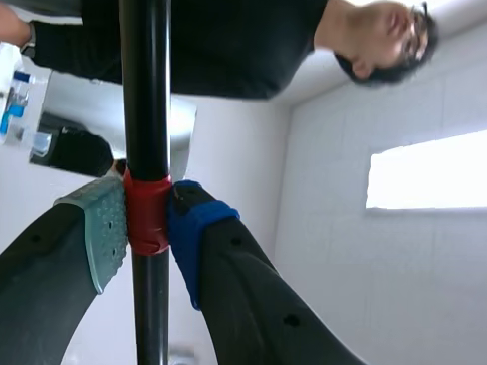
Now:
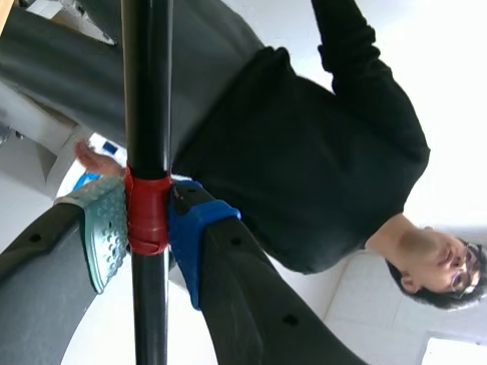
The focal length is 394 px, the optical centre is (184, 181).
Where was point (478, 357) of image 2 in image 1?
[411, 155]
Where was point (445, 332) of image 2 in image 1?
[383, 145]
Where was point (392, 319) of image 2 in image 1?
[338, 151]
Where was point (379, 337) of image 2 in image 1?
[331, 170]
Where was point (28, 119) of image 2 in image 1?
out of view
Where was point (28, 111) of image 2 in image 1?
out of view
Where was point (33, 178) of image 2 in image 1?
out of view
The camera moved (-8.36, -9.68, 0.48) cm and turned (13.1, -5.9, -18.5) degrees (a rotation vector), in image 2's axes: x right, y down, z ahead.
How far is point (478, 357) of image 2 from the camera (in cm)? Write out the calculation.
Same point in image 1: (411, 155)
Lens distortion: too large to triangulate
Depth by eye ≈ 152.7 cm
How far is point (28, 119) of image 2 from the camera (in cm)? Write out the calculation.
Same point in image 1: out of view, so can't triangulate
Depth by eye ≈ 198.1 cm
